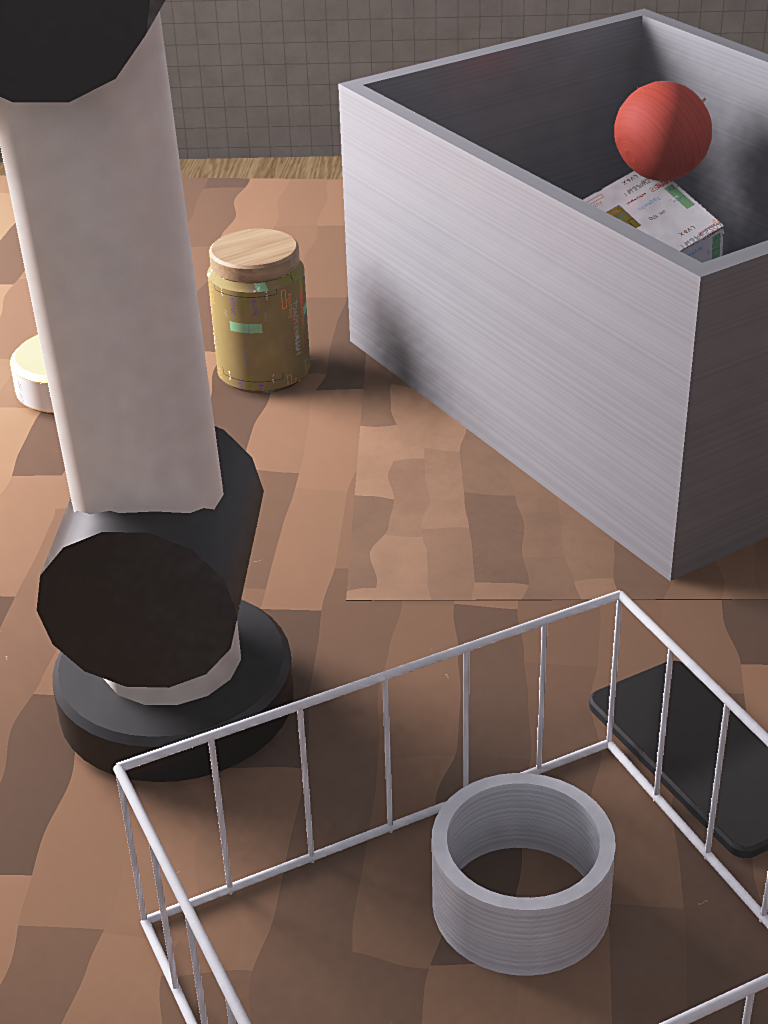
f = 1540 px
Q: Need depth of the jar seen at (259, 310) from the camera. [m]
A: Roughly 1.175m.
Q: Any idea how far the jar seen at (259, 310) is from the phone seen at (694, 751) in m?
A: Roughly 0.500m.
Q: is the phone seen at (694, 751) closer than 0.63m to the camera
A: No.
